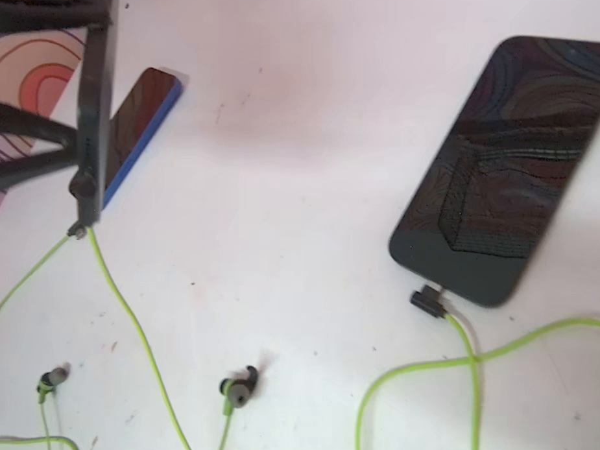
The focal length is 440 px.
From the lens, the phone at (469, 230) is about 23.5cm away.
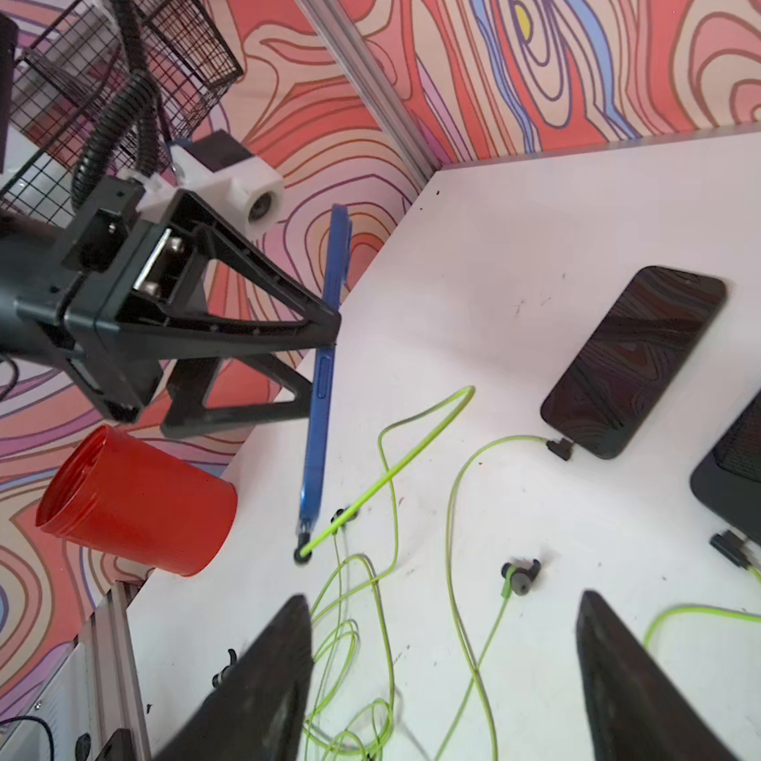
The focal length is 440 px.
From the lens, the red plastic cup at (130, 500) is about 44.4cm away.
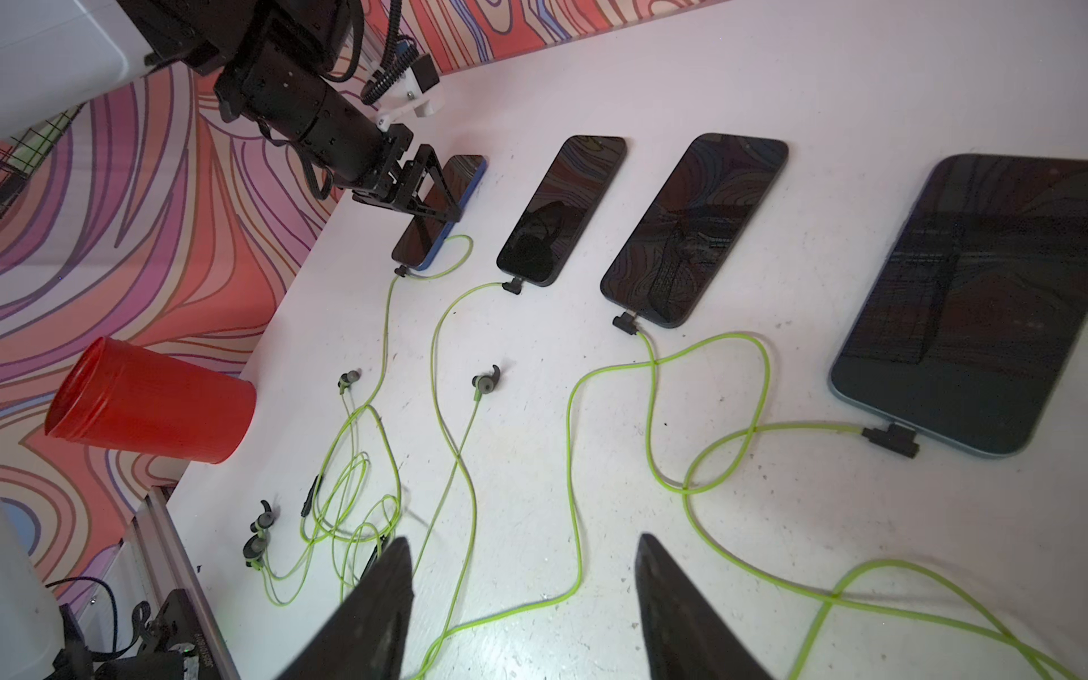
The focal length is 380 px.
From the lens, the phone at (670, 258) is about 28.4cm away.
